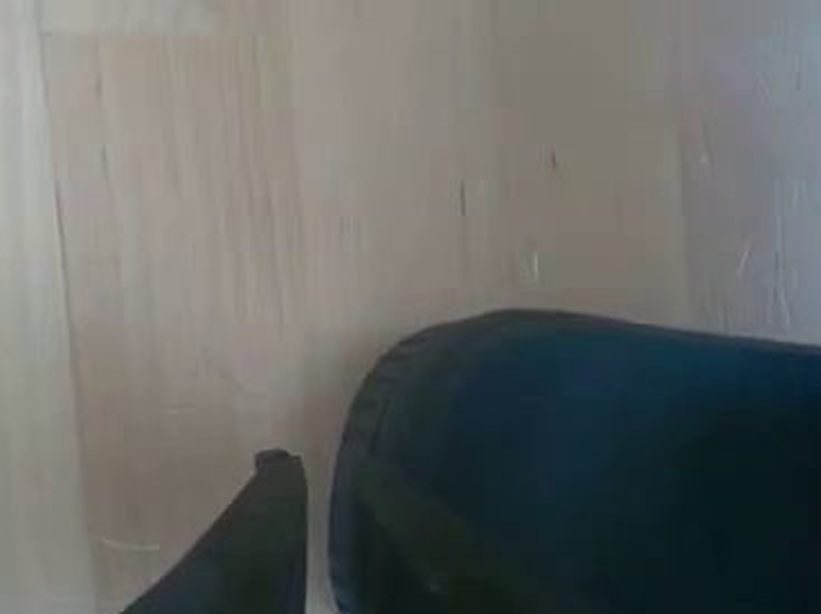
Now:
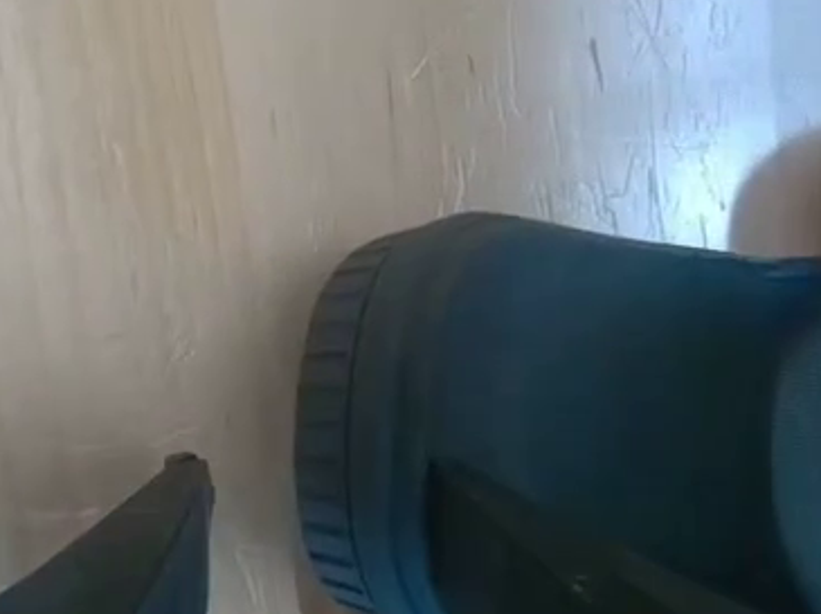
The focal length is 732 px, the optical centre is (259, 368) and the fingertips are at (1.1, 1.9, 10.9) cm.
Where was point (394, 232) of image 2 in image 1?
[442, 323]
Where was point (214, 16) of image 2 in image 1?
[292, 143]
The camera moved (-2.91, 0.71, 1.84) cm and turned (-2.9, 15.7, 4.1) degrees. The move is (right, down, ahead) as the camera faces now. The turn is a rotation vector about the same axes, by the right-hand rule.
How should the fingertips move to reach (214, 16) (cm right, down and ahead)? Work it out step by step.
Match in image 1: (292, 143)
Lens distortion: small
Corrected for the turn = (292, 143) rotated by (2.9, -15.7, -4.1) degrees = (69, 100)
Shift in x = 69 - 214 = -145 px
Pixels from centre = 69 - 259 = -190 px
Depth = (focal length * move right - pixels from centre * move ahead) / shift = (732 * (-2.91) - (-190) * 1.84) / (-145) = (-2130.12 - (-349.6)) / (-145) = -1780.52 / (-145) = 12.3 cm
Right of the camera = (x - centre x) * depth / focal length = (214 - 259) * 12.3 / 732 = -0.8 cm
Down from the camera = (y - centre y) * depth / focal length = (16 - 368) * 12.3 / 732 = -5.9 cm
Offset = (right, down, depth) - fingertips = (-0.8, -5.9, 12.3) - (1.1, 1.9, 10.9) = (-1.9, -7.8, 1.4) cm
Between the fingers? no
